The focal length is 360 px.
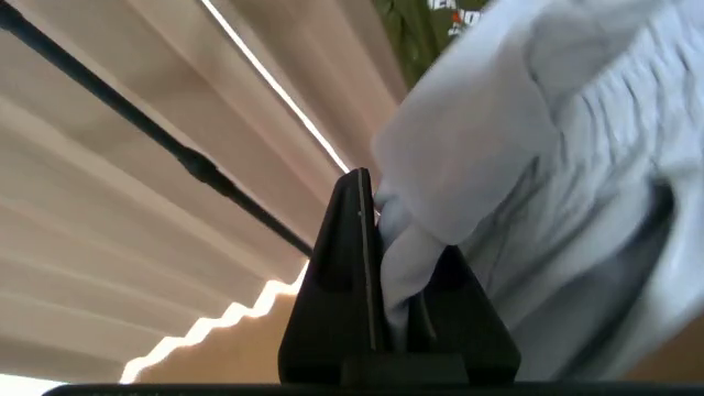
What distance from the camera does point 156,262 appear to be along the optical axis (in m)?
1.095

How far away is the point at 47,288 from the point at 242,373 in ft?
2.139

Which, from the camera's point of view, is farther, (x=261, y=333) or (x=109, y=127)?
(x=261, y=333)

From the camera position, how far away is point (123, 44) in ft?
2.104

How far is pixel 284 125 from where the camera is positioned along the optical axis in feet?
2.873

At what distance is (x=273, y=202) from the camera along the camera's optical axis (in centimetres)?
103.8

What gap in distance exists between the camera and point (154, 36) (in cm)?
65.7

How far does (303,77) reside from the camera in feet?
2.632

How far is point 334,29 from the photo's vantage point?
2.438 ft

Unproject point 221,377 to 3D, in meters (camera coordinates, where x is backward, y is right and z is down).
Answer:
(-1.257, -0.453, 0.639)

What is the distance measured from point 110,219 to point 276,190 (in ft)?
1.442

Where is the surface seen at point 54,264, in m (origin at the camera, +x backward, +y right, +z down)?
(-0.984, -0.826, 0.185)

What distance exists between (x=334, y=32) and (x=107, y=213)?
736mm

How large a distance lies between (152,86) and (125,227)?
0.451 metres

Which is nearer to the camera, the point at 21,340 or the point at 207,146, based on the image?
the point at 207,146

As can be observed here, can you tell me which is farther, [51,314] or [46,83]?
[51,314]

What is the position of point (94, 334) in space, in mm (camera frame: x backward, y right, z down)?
(-1269, -921, 493)

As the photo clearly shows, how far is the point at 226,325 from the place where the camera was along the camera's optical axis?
1.375m

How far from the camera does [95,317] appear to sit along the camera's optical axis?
1.201 meters

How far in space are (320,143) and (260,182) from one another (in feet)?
0.649

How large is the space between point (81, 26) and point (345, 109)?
541 mm
